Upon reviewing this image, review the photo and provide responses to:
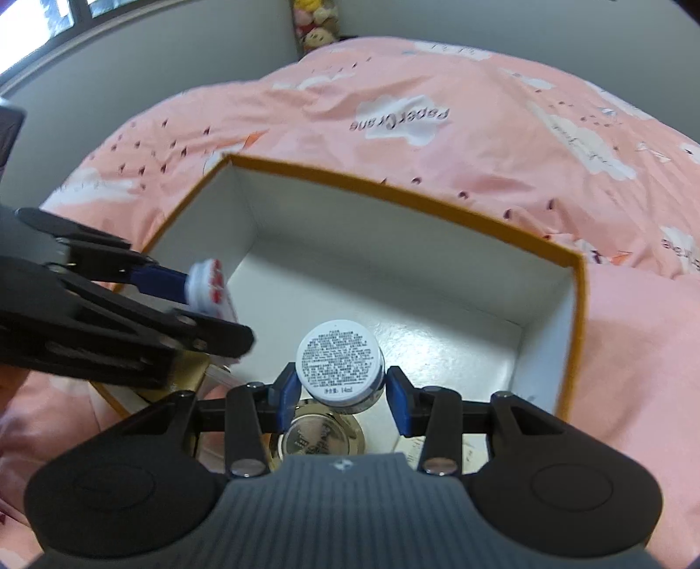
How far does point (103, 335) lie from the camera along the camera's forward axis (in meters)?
0.089

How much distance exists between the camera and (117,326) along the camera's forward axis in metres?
0.098

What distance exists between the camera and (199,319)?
14.4cm

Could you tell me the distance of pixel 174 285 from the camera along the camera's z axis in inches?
7.12

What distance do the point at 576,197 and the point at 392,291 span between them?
29.0 cm

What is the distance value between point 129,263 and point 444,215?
0.206 meters

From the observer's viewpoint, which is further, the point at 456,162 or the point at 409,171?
the point at 409,171

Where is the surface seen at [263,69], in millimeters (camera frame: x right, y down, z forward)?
(-472, -1306, 1533)

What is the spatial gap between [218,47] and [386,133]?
1412mm

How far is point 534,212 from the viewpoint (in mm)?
326

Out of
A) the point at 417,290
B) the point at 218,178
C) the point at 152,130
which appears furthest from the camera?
the point at 152,130

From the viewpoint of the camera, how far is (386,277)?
311 mm

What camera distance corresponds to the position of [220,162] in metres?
0.254

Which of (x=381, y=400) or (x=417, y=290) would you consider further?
(x=417, y=290)

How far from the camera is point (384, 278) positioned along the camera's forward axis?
0.312 metres

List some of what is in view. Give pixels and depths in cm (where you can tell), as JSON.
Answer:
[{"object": "box", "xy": [406, 193], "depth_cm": 21.7}, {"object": "small round white jar", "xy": [338, 365], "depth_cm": 13.0}, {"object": "round metal tin", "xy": [322, 440]}]

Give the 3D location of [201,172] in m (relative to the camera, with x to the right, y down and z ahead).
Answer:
(-0.215, -0.183, 0.436)

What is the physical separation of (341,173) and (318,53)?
946 millimetres
